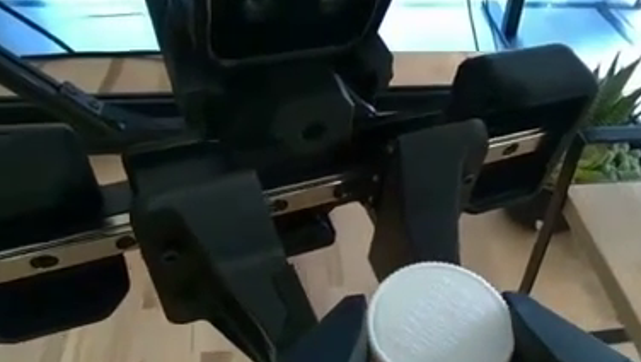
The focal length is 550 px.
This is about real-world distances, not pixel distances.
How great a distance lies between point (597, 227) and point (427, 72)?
426 millimetres

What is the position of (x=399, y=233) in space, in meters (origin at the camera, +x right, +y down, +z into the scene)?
(0.022, 0.014, 0.150)

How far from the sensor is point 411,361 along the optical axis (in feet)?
0.284

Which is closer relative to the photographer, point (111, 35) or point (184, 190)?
point (184, 190)

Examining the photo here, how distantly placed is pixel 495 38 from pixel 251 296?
8.859 feet

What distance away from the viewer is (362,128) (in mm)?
163

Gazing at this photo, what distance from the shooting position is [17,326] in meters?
0.151

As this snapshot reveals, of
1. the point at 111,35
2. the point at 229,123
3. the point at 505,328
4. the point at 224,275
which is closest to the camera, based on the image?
the point at 505,328

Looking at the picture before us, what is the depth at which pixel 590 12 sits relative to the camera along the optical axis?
111.04 inches

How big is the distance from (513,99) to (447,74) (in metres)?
0.500

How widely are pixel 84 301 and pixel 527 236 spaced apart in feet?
1.221

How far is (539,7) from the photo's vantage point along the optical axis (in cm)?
286.6

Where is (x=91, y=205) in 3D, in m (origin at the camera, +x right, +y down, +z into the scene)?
(-0.053, 0.006, 0.137)

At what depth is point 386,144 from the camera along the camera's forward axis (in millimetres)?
163

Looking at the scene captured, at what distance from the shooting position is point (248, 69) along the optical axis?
0.152 meters

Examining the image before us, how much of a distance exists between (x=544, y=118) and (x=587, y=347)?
10.8 centimetres

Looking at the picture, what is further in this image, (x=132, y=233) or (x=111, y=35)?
(x=111, y=35)

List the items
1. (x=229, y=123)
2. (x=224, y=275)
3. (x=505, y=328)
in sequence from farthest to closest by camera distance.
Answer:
(x=229, y=123) > (x=224, y=275) > (x=505, y=328)

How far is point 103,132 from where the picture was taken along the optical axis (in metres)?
0.516

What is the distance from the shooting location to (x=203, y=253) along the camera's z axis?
132mm

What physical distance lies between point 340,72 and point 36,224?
0.283 feet

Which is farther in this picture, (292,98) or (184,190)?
(292,98)

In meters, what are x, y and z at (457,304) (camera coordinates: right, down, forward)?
(0.024, 0.022, 0.094)
